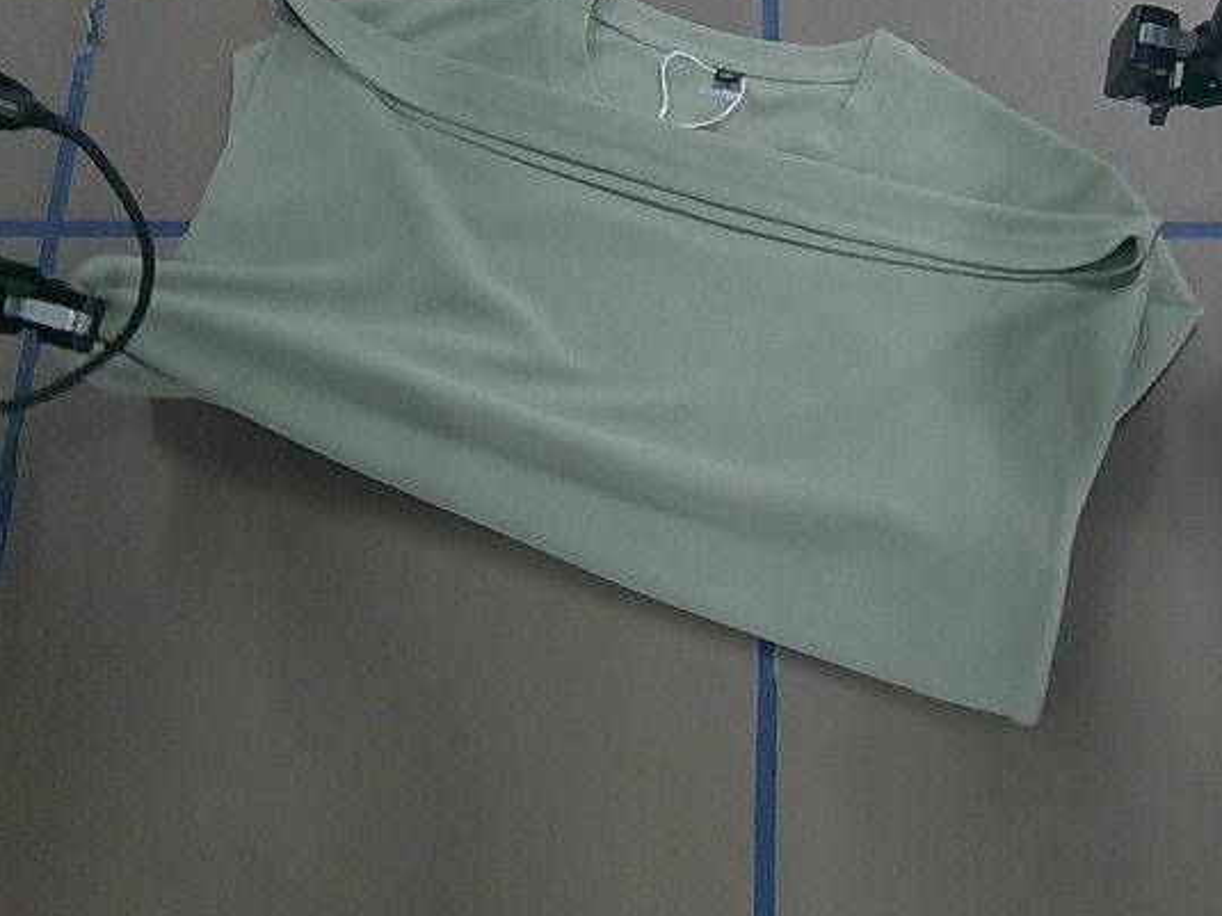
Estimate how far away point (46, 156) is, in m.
0.905
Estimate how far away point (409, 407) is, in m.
0.827
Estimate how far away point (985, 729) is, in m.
0.799
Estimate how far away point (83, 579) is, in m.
0.823
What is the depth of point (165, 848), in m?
0.774
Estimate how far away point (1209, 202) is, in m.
0.907
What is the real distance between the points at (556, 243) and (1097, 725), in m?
0.383
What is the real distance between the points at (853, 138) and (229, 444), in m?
0.380
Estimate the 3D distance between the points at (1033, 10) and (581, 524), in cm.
40.9
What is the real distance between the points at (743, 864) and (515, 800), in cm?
11.7
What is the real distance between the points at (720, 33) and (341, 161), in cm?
23.0
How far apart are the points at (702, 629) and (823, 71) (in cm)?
33.4
